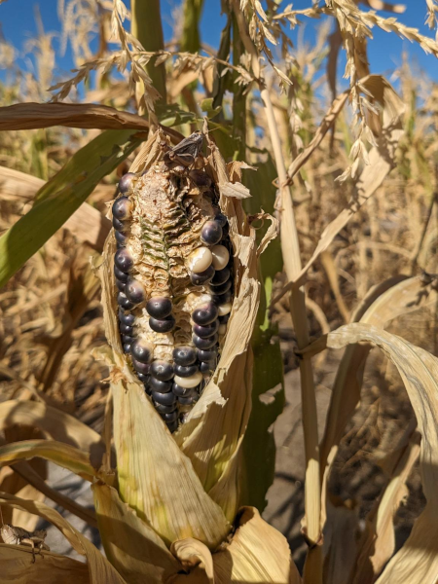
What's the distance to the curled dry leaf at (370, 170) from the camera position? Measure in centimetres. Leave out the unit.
36.0
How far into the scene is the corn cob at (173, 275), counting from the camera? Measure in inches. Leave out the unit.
11.2
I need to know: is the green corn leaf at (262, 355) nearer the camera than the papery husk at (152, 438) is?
no
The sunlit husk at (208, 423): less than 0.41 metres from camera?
yes
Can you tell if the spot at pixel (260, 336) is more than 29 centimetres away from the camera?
yes
